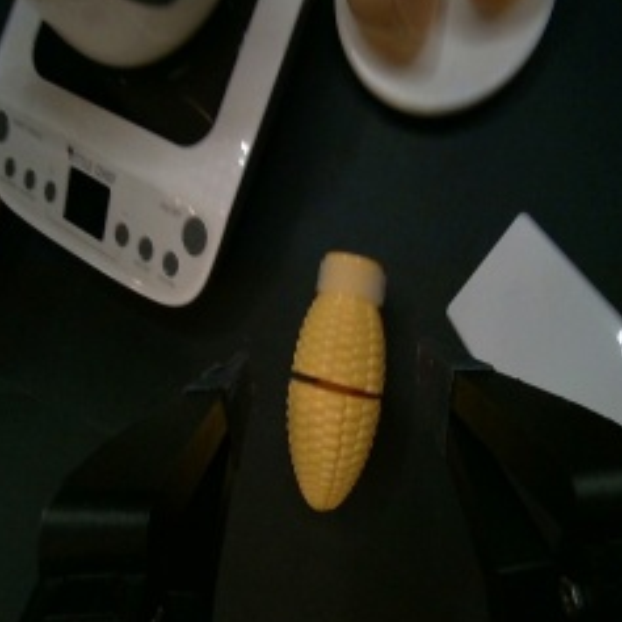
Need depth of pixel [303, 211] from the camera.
23.0 centimeters
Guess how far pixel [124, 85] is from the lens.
22.1 centimeters
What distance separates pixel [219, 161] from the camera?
20.5 centimeters
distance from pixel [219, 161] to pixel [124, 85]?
6.7 centimeters
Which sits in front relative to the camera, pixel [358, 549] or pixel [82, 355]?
pixel [358, 549]
